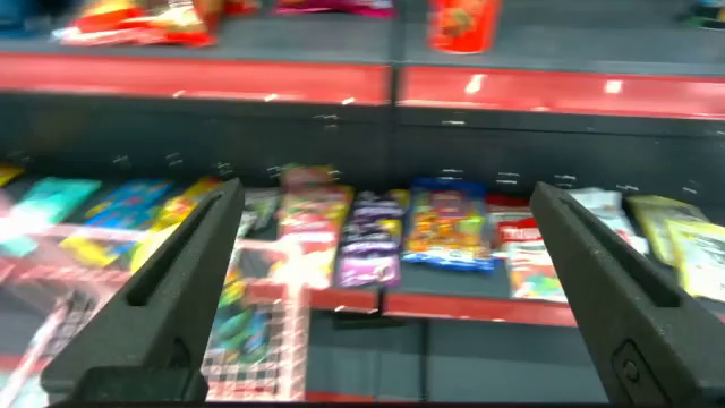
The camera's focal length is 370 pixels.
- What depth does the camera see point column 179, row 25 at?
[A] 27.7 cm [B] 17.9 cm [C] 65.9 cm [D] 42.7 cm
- D
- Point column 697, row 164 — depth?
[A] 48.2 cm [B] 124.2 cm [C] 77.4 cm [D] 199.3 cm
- C
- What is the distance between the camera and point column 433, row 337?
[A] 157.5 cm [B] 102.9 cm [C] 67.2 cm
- B
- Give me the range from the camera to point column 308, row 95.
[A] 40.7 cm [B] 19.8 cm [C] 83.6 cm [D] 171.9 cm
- A
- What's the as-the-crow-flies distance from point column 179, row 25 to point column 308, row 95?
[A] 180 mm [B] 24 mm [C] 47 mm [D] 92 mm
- A
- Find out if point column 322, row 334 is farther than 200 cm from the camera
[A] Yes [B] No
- B
